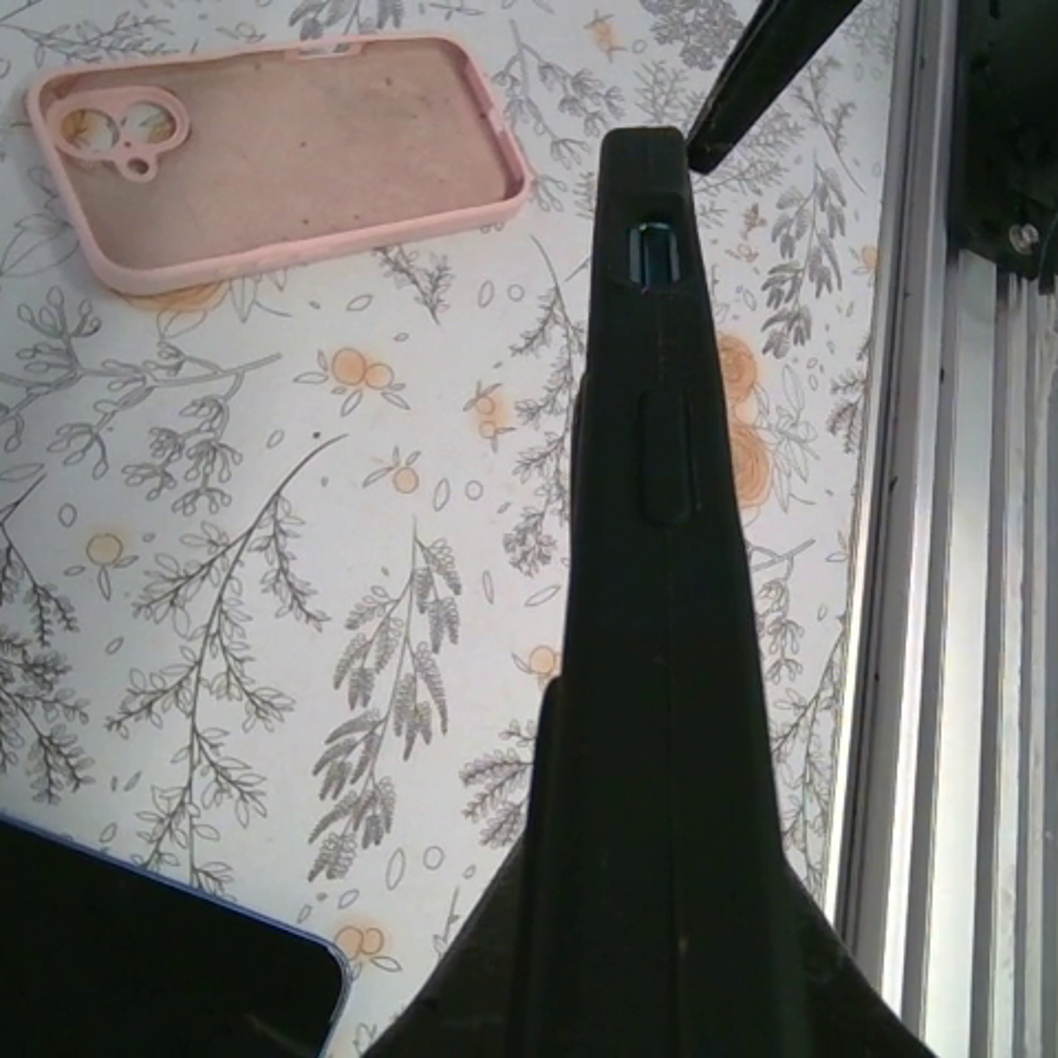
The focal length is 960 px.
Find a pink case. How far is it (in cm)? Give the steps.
Location: (276, 155)
Edge pixels: (60, 191), (494, 101)
Size in the image = sqrt((494 - 60)**2 + (191 - 101)**2) = 443 px
Actual size ~ 15.3 cm
Distance from the camera = focal length * actual size / size in the image = 960 * 15.3 / 443 = 33.2 cm
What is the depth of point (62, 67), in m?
0.302
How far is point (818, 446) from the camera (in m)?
0.384
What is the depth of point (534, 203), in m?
0.362
